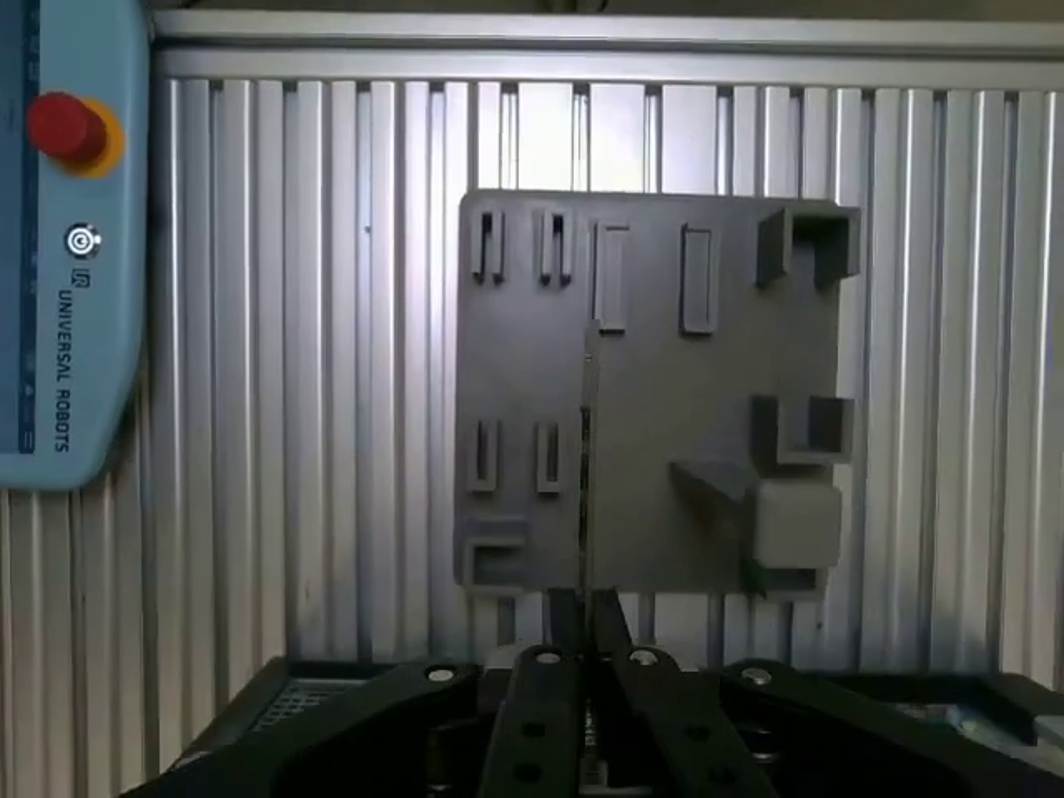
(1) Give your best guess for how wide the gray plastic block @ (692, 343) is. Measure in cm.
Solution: Probably around 19.6 centimetres.
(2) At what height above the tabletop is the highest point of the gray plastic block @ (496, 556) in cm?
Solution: It reaches 4.1 centimetres.
